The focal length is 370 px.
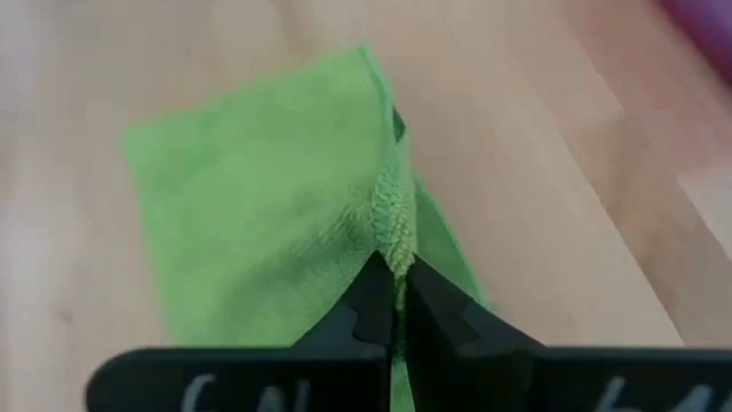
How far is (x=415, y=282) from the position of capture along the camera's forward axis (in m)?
0.081

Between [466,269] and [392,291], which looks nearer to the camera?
[392,291]

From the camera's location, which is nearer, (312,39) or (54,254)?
(54,254)

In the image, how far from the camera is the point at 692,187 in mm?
209

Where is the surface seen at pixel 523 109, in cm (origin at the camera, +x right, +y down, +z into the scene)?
(9.8, -6.0, 23.0)

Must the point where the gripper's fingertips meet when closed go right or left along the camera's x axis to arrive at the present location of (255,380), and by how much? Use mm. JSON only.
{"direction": "left", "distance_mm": 21}

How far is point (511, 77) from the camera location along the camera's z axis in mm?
238

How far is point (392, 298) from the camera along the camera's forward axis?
0.243 ft

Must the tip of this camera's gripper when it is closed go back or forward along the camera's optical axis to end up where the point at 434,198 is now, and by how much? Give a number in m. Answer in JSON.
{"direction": "forward", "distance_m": 0.102}

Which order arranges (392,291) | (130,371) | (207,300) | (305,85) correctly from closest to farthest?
1. (130,371)
2. (392,291)
3. (207,300)
4. (305,85)

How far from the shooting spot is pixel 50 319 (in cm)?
19.5

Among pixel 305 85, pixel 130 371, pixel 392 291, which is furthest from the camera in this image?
pixel 305 85

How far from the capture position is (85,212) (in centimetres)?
21.6

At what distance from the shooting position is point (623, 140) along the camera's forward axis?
22.0 centimetres

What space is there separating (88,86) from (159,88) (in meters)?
0.050

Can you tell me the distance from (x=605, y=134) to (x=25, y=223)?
1.140 feet

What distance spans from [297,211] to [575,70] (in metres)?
0.199

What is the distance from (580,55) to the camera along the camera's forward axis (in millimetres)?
242

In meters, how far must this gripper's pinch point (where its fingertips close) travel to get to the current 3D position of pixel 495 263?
0.107

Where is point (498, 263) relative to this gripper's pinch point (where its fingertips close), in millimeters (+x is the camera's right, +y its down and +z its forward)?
(60, 12, 88)

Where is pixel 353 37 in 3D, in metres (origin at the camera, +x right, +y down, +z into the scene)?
(-0.009, -0.116, 0.254)

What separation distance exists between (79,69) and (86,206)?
10.6 cm

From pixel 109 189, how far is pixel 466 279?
0.701ft

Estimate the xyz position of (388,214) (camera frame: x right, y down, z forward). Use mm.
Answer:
(6, 2, 99)

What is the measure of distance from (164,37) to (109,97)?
0.057 metres

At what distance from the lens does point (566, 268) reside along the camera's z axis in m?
0.195

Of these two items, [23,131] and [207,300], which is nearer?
[207,300]
